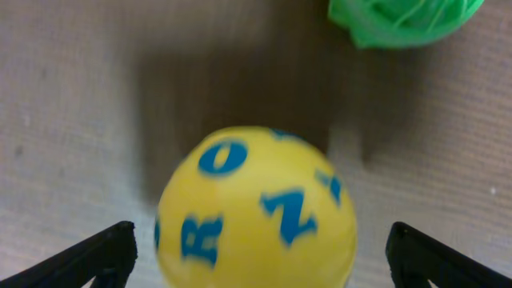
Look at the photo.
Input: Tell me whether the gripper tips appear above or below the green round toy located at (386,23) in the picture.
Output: Below.
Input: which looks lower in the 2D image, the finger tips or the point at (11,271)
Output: The point at (11,271).
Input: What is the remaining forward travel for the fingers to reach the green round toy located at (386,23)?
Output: 0.9 in.
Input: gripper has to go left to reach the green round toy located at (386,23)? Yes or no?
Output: No.
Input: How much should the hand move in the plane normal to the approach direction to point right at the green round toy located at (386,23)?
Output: 1.7 in right, 2.8 in up.
